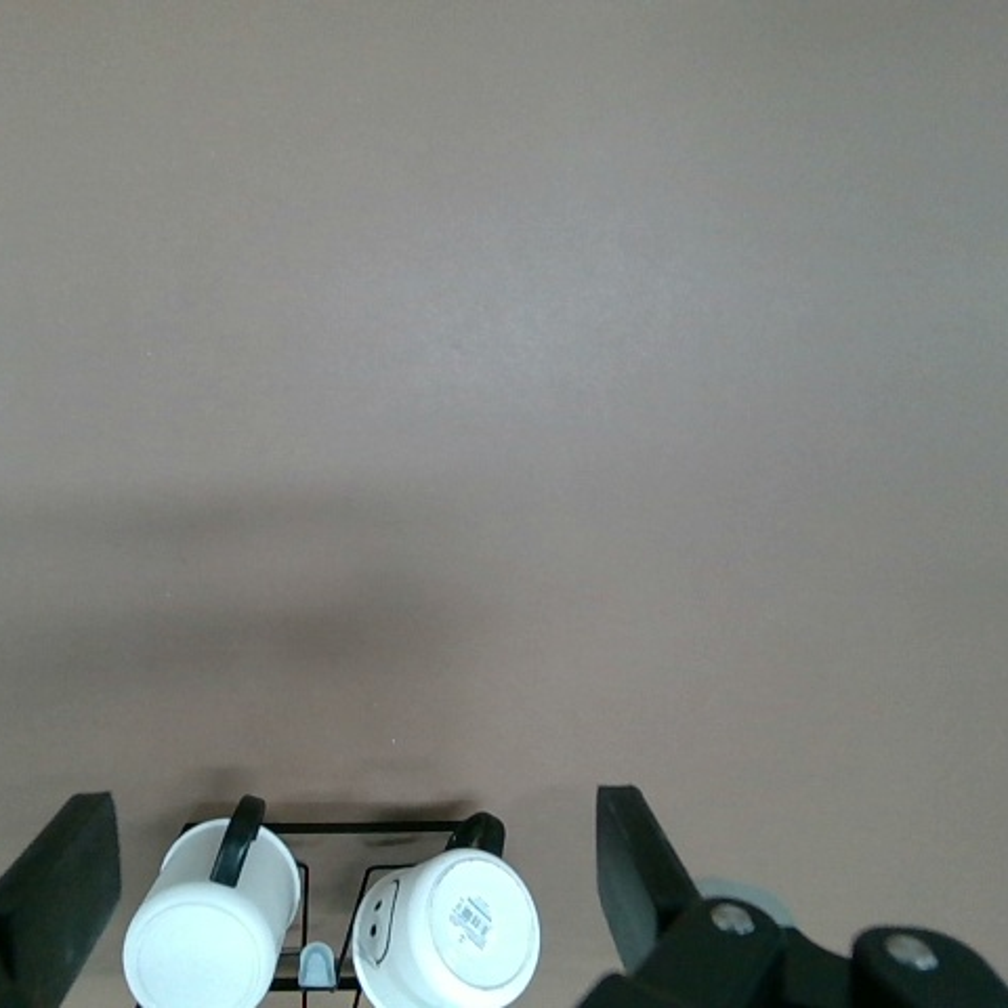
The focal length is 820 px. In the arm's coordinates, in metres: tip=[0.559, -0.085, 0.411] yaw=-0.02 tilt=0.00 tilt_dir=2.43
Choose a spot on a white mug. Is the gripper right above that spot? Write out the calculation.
White mug: pixel (446, 925)
Going straight down, the gripper lands at: (393, 525)
Offset right in the picture ≈ 0.029 m
Offset up in the picture ≈ -0.207 m
Picture right, in the arm's axes = (cos(yaw), sin(yaw)) = (cos(-0.02), sin(-0.02)) = (1.000, -0.020)
Picture up, in the arm's axes = (-sin(yaw), cos(yaw)) = (0.020, 1.000)
Move = offset right × picture right + offset up × picture up = 0.029 × (1.000, -0.020) + (-0.207) × (0.020, 1.000) = (0.025, -0.208) m
Target = tip + move = (0.559, -0.085) + (0.025, -0.208) = (0.584, -0.293) m
Length of the move = √(0.025² + (-0.208)²) = 0.209 m
Lined up (within 0.02 m)? 0.209 ≥ 0.02, so no
